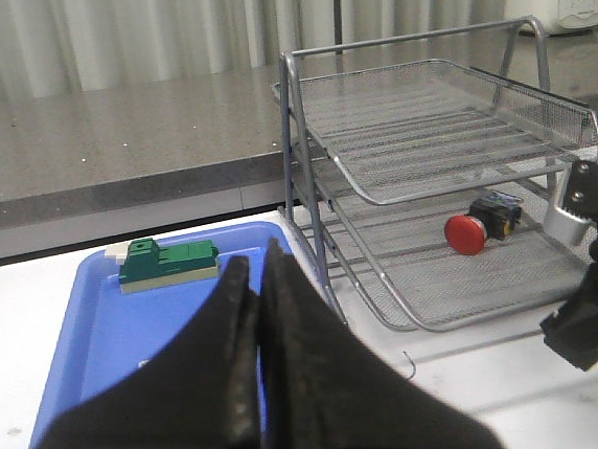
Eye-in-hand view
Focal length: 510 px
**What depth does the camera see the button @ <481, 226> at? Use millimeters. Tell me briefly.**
From the viewpoint of this photo, the button @ <481, 226> is 565 mm away.

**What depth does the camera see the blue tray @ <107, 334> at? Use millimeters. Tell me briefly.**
From the viewpoint of this photo, the blue tray @ <107, 334> is 557 mm away.

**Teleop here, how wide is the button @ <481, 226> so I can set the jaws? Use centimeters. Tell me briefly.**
The estimated width of the button @ <481, 226> is 4.9 cm.

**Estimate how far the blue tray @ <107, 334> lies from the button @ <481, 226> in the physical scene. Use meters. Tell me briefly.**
Going straight from the button @ <481, 226> to the blue tray @ <107, 334> covers 0.424 m.

